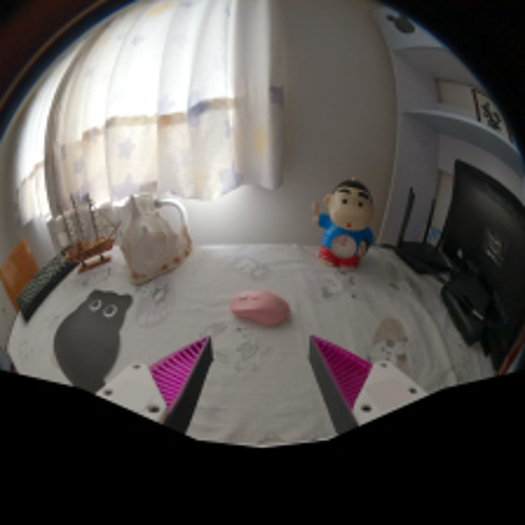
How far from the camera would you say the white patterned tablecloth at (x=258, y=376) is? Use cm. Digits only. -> 27.7
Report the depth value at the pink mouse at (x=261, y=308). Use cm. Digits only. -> 35.9
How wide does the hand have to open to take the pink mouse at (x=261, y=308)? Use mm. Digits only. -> 61
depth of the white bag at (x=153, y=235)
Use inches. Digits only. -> 16.5
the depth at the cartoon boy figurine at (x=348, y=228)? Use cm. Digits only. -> 44.0
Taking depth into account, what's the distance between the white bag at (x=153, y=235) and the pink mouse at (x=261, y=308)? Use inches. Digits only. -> 11.5
